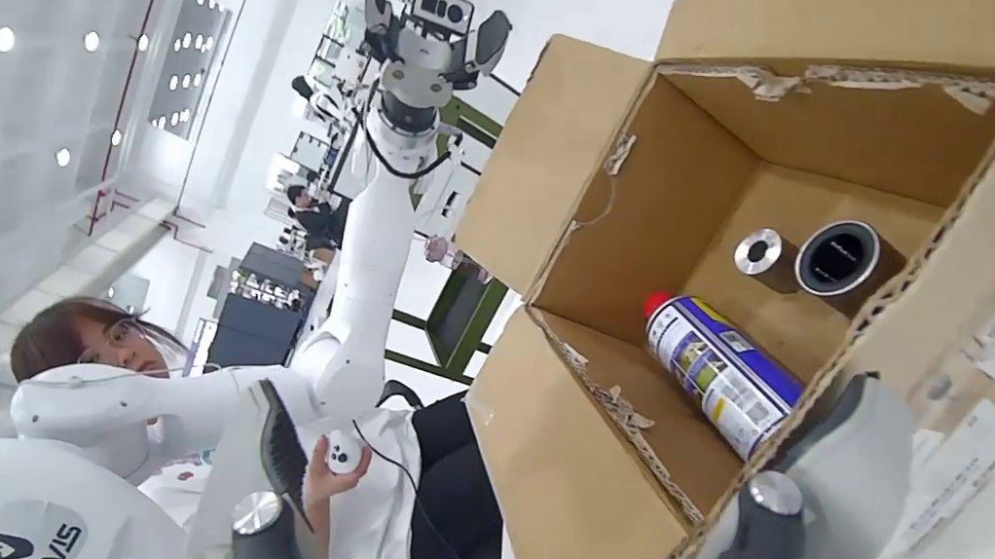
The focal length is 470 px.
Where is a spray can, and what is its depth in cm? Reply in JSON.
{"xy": [736, 384], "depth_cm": 33.1}
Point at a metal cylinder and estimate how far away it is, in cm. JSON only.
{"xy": [844, 263], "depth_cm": 29.9}
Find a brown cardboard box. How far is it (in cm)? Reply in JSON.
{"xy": [866, 49], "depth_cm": 21.0}
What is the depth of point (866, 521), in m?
0.075
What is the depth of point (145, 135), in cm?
579.1
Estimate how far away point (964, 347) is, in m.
0.162
